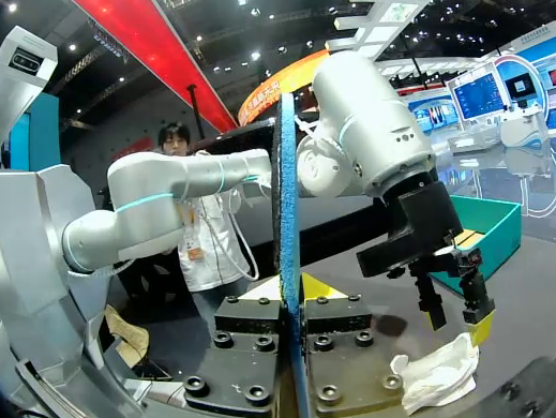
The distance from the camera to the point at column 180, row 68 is 472.8 cm.
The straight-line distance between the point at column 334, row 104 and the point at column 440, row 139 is 698.6 cm.
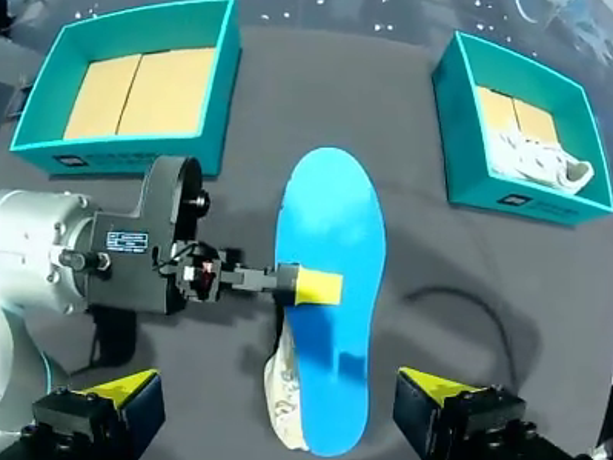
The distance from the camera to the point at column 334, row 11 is 56.9 cm.
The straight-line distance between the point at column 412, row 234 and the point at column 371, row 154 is 15.6 cm.
